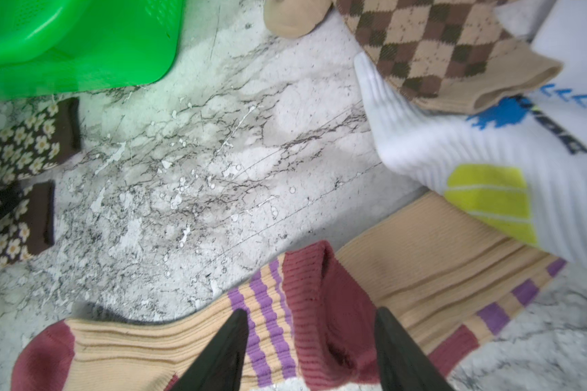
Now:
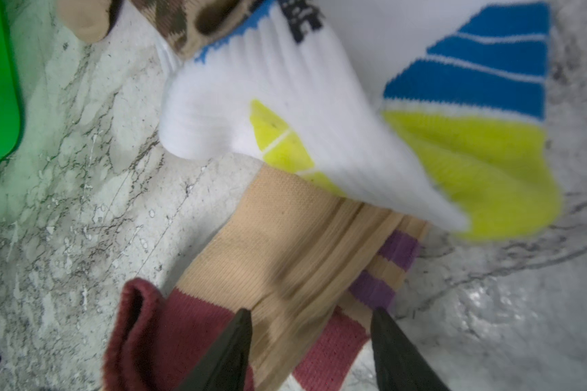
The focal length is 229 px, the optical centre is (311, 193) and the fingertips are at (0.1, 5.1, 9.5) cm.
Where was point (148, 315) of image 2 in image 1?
[333, 271]
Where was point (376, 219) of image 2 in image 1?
[524, 264]
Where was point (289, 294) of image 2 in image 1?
[428, 295]
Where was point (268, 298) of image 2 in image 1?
[406, 292]
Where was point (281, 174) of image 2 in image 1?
[446, 205]
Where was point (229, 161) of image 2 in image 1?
[386, 177]
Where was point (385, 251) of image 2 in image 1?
[514, 290]
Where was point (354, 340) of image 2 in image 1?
[466, 346]
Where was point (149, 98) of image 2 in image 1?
[323, 102]
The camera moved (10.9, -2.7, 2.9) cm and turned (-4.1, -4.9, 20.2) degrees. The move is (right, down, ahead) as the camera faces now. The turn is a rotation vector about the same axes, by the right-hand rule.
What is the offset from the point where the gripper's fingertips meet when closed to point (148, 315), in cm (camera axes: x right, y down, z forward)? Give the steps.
Match in image 1: (333, 271)
Lens distortion: small
Corrected for the turn = (333, 271) rotated by (4.1, 4.9, -20.2) degrees = (375, 239)
Shift in x = 375 − 148 = 227 px
Pixels from centre = 375 − 311 = 64 px
Depth = (focal length × move right − pixels from centre × move ahead) ÷ shift = (229 × 10.9 − 64 × 2.9) ÷ 227 = (2496.1 − 185.6) ÷ 227 = 2310.5 ÷ 227 = 10.2 cm
Right of the camera ≈ -7.2 cm
Down from the camera ≈ 5.1 cm
From the fingertips = (right, down, depth) − fingertips = (-7.2, 5.1, 10.2) − (0.1, 5.1, 9.5) = (-7.3, 0.0, 0.7) cm
Between the fingers? no
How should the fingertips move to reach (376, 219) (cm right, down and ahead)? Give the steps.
Match in image 1: (524, 264)
Lens distortion: small
Corrected for the turn = (524, 264) rotated by (4.1, 4.9, -20.2) degrees = (572, 165)
Shift in x = 572 − 376 = 196 px
Pixels from centre = 572 − 311 = 261 px
Depth = (focal length × move right − pixels from centre × move ahead) ÷ shift = (229 × 10.9 − 261 × 2.9) ÷ 196 = (2496.1 − 756.9) ÷ 196 = 1739.2 ÷ 196 = 8.9 cm
Right of the camera = (x − centre x) × depth ÷ focal length = (376 − 311) × 8.9 ÷ 229 = 2.5 cm
Down from the camera = (y − centre y) × depth ÷ focal length = (219 − 193) × 8.9 ÷ 229 = 1.0 cm
From the fingertips = (right, down, depth) − fingertips = (2.5, 1.0, 8.9) − (0.1, 5.1, 9.5) = (2.4, -4.1, -0.6) cm
Between the fingers? no
